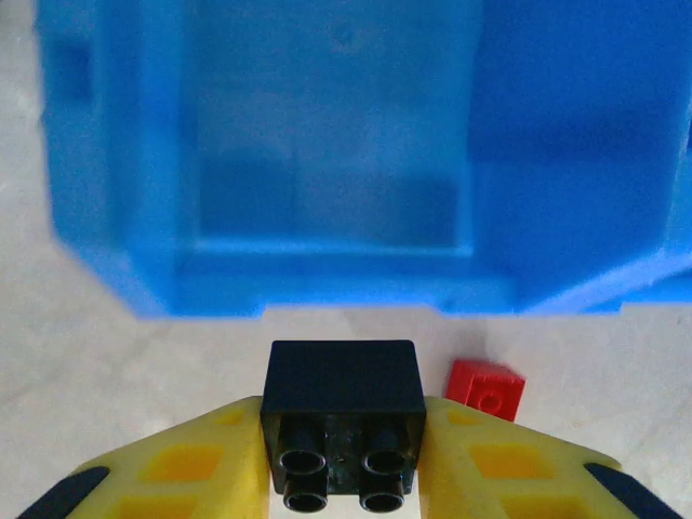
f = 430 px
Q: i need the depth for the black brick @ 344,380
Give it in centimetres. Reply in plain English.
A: The depth of the black brick @ 344,380 is 8.5 centimetres.
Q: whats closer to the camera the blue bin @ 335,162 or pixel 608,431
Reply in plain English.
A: From the camera's viewpoint, the closer of the blue bin @ 335,162 and pixel 608,431 is the blue bin @ 335,162.
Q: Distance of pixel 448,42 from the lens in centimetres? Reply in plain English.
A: The camera is separated from pixel 448,42 by 19.5 centimetres.
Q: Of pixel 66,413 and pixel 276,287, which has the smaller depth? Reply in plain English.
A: Looking at pixel 66,413 and pixel 276,287, the camera sits closer to pixel 276,287.
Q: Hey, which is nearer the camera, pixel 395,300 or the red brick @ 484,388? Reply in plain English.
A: Of pixel 395,300 and the red brick @ 484,388, the shallower in depth is pixel 395,300.
